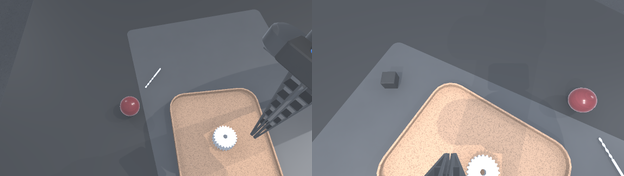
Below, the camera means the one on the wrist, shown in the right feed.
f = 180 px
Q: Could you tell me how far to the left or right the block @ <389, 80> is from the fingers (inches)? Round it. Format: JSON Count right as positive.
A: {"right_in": -4}
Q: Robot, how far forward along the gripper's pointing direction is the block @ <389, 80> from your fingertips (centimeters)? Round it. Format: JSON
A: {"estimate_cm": 14}
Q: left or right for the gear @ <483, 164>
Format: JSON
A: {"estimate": "right"}
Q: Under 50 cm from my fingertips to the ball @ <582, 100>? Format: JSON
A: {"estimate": true}
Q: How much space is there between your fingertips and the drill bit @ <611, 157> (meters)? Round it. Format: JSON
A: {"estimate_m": 0.27}
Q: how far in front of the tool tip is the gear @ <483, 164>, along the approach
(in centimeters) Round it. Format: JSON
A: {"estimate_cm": 10}
